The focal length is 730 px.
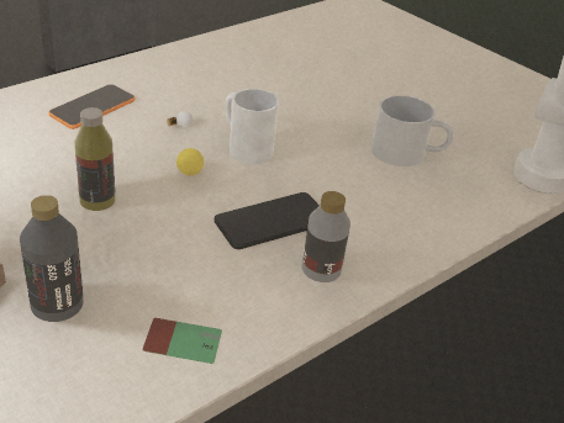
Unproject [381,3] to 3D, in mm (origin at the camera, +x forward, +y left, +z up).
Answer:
(1736, -234, 492)

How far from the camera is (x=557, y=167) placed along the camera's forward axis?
1164 mm

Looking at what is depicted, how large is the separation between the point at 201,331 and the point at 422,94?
730mm

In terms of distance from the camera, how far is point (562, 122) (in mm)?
1111

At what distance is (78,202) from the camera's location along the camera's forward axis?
1047 millimetres

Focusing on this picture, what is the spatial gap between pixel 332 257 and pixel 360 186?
232 millimetres

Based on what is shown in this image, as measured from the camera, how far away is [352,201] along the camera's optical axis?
1.113m

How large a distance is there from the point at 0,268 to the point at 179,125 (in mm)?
440

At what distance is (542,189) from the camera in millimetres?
1169

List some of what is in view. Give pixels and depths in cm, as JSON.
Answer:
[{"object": "card", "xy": [183, 340], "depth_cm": 86.3}, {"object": "bottle", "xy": [94, 162], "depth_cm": 98.4}, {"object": "phone", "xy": [96, 98], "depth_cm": 126.9}]

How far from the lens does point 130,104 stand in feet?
4.193

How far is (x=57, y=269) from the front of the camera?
815 millimetres

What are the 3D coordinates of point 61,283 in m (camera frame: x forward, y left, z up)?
(0.830, 0.257, -0.084)

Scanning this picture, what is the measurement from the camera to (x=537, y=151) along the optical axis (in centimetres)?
116.7
